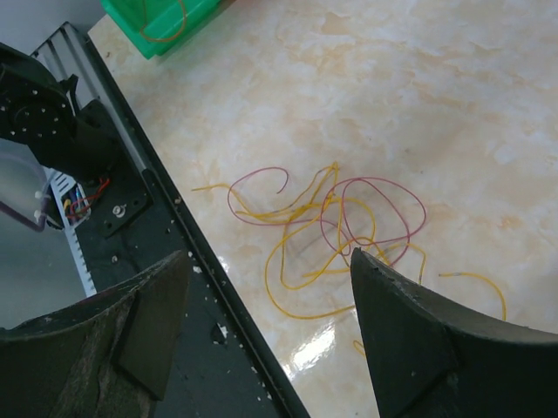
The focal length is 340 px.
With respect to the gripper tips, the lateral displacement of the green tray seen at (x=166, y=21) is 12.9 centimeters to the left.
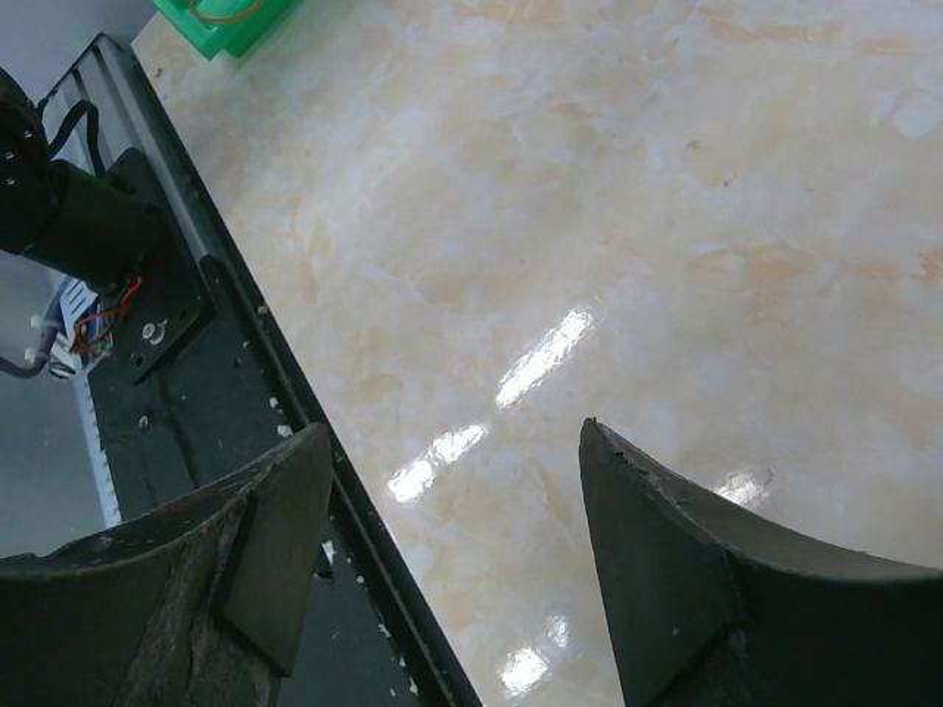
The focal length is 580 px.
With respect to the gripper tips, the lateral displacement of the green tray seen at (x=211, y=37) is 16.5 centimeters to the left.
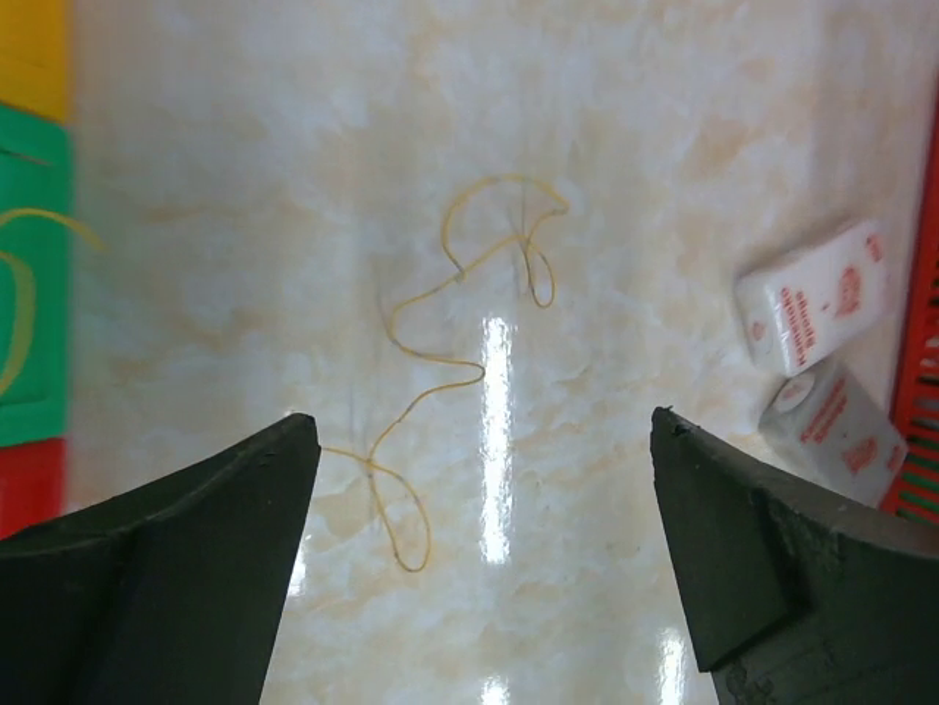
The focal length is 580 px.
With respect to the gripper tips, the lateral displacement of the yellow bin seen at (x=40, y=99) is 15.9 centimeters to the left.
